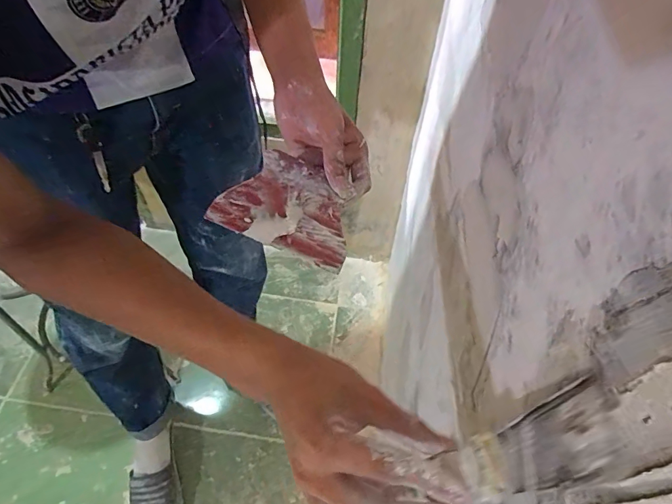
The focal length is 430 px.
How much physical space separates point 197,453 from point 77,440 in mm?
305

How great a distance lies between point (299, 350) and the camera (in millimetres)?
319

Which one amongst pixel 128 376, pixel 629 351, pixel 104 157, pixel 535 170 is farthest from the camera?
pixel 128 376

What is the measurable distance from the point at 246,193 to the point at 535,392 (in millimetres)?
273

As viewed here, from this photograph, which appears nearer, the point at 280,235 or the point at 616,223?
the point at 616,223

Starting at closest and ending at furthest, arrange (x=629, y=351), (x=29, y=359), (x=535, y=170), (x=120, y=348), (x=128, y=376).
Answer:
(x=629, y=351) → (x=535, y=170) → (x=120, y=348) → (x=128, y=376) → (x=29, y=359)

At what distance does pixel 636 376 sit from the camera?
146mm

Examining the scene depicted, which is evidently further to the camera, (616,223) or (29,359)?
(29,359)

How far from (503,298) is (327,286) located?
1.07 meters

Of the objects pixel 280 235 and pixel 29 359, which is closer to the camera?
pixel 280 235

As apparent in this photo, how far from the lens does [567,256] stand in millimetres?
208

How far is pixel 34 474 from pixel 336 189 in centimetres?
110.7

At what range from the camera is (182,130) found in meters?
0.53

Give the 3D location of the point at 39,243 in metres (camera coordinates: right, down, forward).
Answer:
(-0.233, -0.007, 0.335)

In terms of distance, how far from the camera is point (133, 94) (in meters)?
0.48

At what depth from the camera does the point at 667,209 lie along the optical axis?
0.463 feet

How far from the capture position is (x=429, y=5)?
761 millimetres

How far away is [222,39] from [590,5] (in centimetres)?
41.3

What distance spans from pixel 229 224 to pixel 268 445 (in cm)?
87.3

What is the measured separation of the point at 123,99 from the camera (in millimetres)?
472

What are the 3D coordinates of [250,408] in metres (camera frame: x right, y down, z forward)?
(-0.225, 0.410, 1.119)

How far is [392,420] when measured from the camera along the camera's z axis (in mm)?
280

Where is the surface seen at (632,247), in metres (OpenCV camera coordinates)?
(0.110, -0.002, 0.158)
